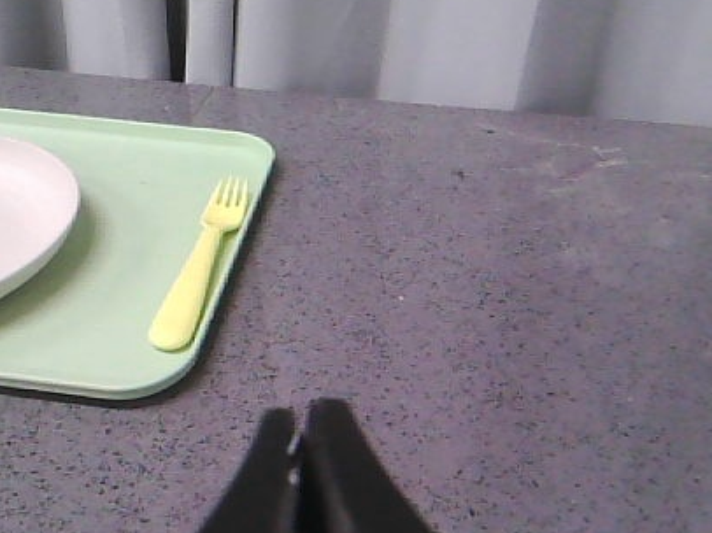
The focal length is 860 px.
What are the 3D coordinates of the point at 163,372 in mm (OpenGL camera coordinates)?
(-89, -49, -398)

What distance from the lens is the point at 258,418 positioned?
1.311 feet

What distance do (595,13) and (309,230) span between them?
304mm

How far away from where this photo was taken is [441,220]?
1.795ft

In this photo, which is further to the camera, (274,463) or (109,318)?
(109,318)

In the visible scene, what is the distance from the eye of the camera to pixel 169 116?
0.651 meters

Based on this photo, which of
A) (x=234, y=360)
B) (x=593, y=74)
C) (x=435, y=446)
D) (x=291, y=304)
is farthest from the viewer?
(x=593, y=74)

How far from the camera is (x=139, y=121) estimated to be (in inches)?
24.05

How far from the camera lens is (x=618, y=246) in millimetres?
534

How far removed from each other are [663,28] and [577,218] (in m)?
0.203

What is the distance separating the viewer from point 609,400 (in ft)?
1.393

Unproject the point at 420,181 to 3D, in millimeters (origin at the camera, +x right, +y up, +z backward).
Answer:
(43, 58, -588)

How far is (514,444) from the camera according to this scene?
0.397 m

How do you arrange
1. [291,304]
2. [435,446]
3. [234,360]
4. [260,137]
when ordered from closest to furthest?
[435,446] < [234,360] < [291,304] < [260,137]

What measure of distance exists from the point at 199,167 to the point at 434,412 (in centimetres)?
26.4

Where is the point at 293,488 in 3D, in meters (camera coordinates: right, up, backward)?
(-0.007, -0.023, -0.091)

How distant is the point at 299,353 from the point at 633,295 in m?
0.193

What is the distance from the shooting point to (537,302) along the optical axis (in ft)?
1.585

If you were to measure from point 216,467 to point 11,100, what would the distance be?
415 millimetres

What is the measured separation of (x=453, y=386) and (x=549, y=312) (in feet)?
0.277

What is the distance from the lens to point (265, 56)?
27.13 inches

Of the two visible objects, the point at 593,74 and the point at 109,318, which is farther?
the point at 593,74

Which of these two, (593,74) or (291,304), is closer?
(291,304)
